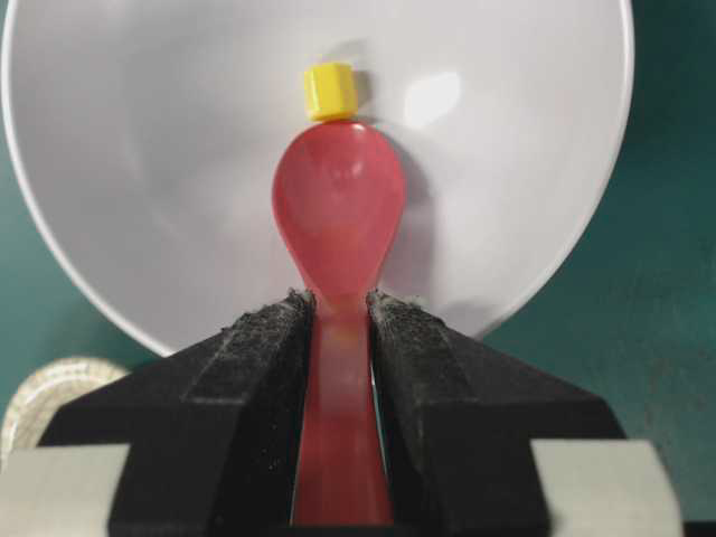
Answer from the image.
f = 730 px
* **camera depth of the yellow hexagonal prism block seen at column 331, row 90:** 0.21 m
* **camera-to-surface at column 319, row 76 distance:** 0.21 m
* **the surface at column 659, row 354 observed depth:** 0.23 m
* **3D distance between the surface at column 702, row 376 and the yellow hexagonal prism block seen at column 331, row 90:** 0.14 m
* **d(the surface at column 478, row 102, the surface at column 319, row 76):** 0.05 m
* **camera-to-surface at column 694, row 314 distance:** 0.23 m
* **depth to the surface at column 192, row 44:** 0.22 m
